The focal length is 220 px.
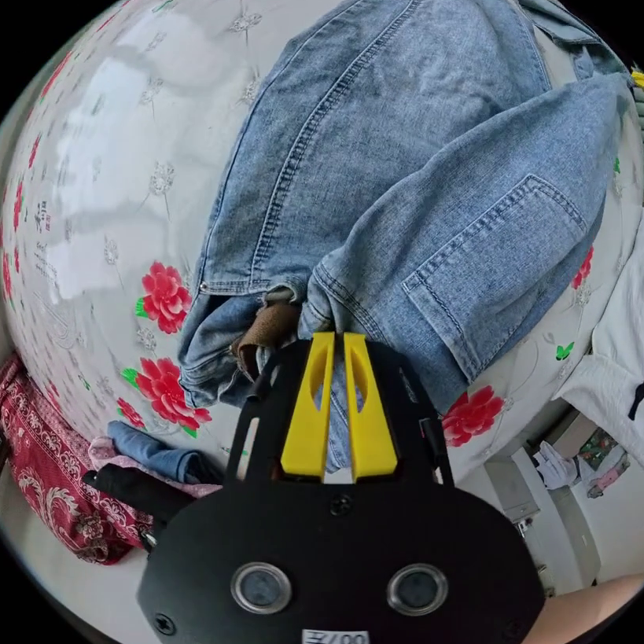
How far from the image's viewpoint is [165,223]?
18.4 cm

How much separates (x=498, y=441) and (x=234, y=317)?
45.1cm

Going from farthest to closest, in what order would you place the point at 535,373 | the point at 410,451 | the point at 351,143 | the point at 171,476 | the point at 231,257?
the point at 171,476 → the point at 535,373 → the point at 231,257 → the point at 351,143 → the point at 410,451

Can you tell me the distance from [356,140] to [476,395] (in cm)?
31.0

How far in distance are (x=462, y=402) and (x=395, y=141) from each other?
0.988ft

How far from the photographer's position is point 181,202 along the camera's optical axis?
0.574 feet

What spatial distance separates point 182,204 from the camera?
175mm

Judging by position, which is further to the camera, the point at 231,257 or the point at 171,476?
the point at 171,476

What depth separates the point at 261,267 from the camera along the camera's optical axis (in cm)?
17.1

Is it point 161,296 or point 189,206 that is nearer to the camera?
point 189,206

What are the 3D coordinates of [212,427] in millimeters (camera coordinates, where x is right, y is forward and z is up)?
(-178, 307, -163)

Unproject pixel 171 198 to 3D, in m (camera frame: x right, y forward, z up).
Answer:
(-0.152, 0.173, 0.122)

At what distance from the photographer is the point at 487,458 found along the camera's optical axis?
0.299 m

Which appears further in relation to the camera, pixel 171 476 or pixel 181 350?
pixel 171 476

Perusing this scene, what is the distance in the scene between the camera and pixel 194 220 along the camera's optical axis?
0.597ft

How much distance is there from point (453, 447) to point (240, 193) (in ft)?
1.399

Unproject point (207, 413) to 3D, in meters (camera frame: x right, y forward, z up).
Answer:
(-0.176, 0.293, -0.133)

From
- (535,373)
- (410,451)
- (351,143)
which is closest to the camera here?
(410,451)

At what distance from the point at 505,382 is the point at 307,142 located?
0.347 metres

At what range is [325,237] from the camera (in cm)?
16.3

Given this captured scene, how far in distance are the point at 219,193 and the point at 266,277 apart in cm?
7.7

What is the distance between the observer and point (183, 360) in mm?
195

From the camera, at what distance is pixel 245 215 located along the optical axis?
0.507 ft
